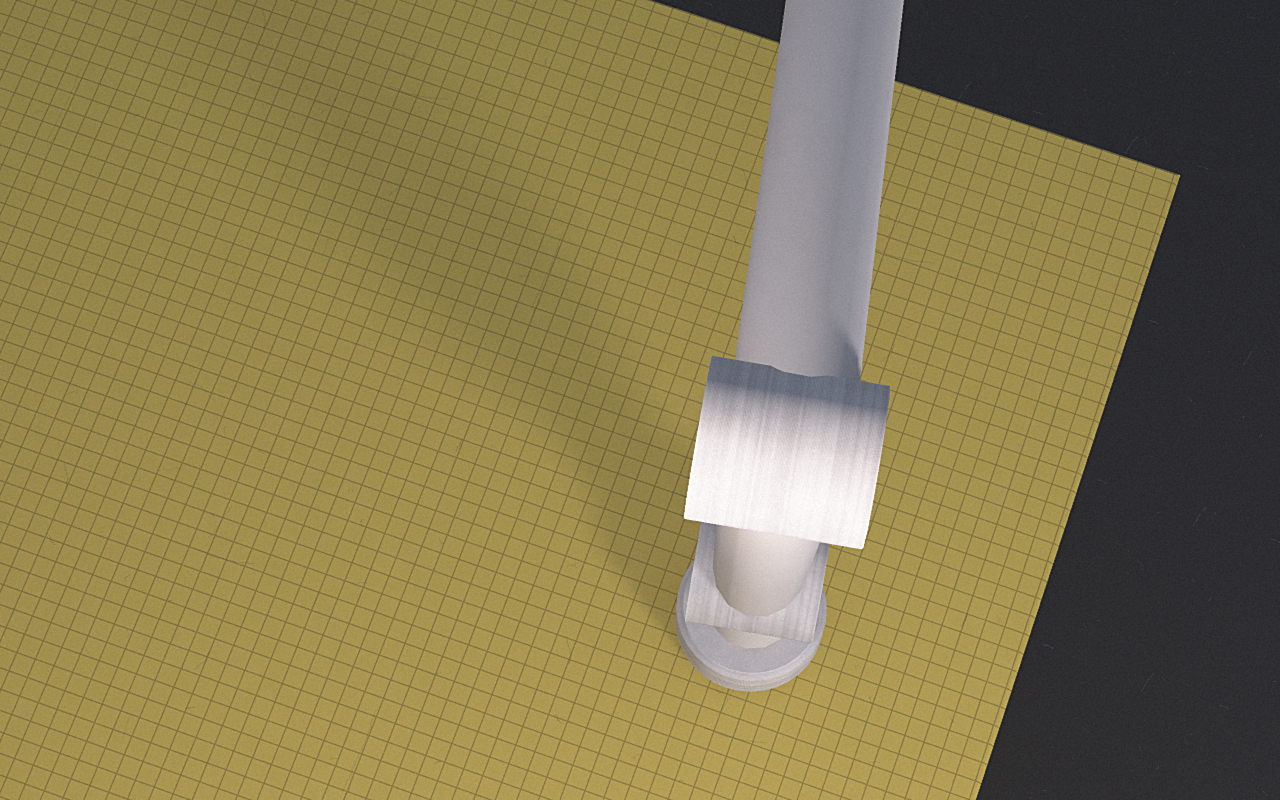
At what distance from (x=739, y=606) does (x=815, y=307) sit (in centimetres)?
51.9

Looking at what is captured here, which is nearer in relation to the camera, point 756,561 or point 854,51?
point 854,51

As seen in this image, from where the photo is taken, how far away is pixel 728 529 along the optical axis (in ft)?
5.166

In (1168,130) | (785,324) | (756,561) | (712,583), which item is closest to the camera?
(785,324)

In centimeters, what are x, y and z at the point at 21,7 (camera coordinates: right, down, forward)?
(-40.4, -25.6, 218.8)

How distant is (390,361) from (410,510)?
0.325 feet

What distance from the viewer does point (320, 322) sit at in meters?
2.122

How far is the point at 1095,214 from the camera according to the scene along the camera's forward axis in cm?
215.6

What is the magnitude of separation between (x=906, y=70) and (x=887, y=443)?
2.911 ft

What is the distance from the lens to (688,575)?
6.685ft

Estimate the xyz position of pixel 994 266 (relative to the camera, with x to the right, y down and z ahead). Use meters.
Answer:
(0.227, -0.085, 2.143)

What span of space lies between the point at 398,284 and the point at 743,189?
23.0 centimetres

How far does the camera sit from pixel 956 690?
2052 mm

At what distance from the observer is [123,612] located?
205.8 cm

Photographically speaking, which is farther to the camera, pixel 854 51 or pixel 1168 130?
pixel 1168 130

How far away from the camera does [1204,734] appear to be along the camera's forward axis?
2742 millimetres

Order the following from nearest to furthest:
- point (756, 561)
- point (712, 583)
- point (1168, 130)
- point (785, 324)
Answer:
1. point (785, 324)
2. point (756, 561)
3. point (712, 583)
4. point (1168, 130)

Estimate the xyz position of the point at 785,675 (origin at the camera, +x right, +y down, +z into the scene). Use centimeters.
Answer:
(8.8, 16.7, 202.7)

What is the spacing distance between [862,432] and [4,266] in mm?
914

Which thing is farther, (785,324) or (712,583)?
(712,583)

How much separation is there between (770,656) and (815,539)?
2.088 ft

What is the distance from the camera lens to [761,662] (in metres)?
2.019

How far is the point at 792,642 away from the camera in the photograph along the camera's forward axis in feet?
6.640
